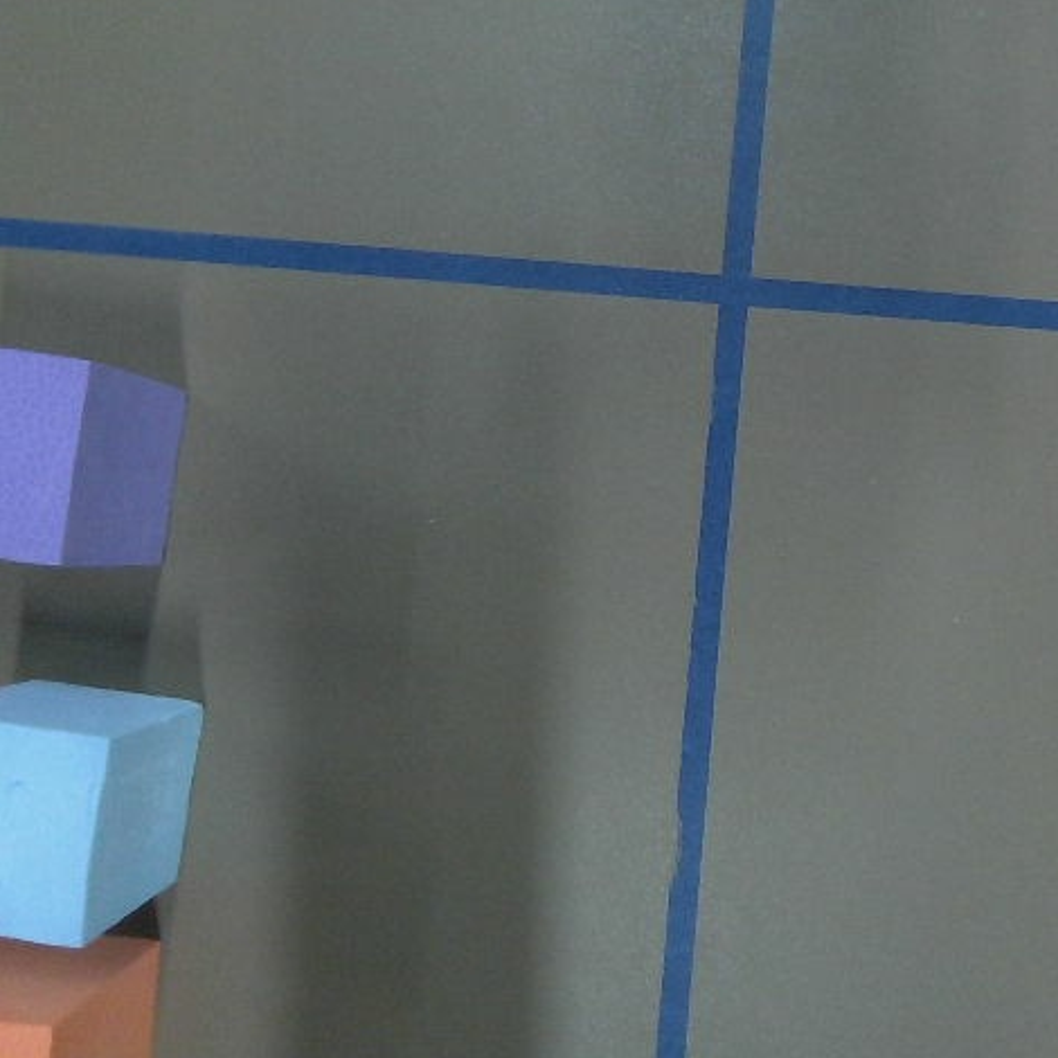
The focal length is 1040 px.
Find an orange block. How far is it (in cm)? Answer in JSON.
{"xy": [39, 1002], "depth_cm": 30.5}
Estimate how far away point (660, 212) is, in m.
0.358
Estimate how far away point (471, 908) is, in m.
0.355
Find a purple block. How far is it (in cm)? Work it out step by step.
Location: (68, 440)
Edges: (48, 563), (76, 358)
Size in the image = √((76 − 48)² + (563 − 358)²) = 207 px
Real size ≈ 5.9 cm
Distance = focal length × real size / size in the image = 1040 × 5.9 / 207 = 29.6 cm
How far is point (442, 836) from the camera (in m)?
0.355
